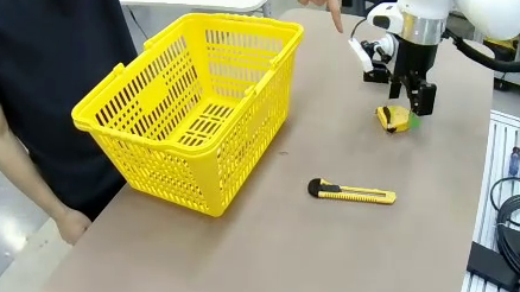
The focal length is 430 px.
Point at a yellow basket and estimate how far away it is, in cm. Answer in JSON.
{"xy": [184, 119], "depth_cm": 84.3}
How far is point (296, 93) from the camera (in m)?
0.890
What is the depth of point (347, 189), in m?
0.695
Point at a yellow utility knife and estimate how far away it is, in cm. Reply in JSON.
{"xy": [318, 188], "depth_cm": 70.2}
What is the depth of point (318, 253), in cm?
63.4
